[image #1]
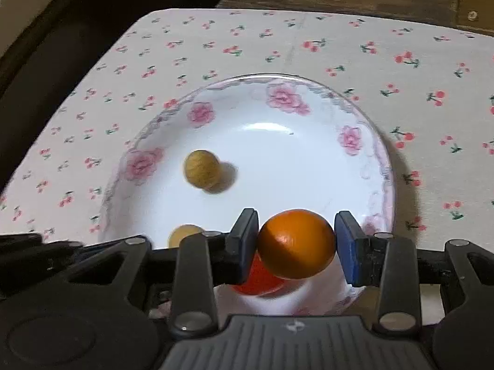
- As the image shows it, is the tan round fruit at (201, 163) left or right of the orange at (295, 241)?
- Left
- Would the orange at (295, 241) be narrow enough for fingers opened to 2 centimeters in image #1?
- No
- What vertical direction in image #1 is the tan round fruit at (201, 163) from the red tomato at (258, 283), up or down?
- Up
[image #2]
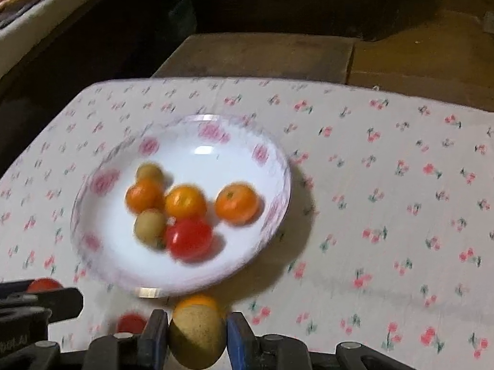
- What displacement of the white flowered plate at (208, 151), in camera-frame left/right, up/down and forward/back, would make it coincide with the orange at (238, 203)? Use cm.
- 1.9 centimeters to the right; 5.5 centimeters down; 6.5 centimeters back
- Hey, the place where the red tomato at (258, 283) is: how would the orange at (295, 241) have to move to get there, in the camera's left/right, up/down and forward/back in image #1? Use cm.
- 1.9 centimeters to the left; 3.7 centimeters down; 4.1 centimeters forward
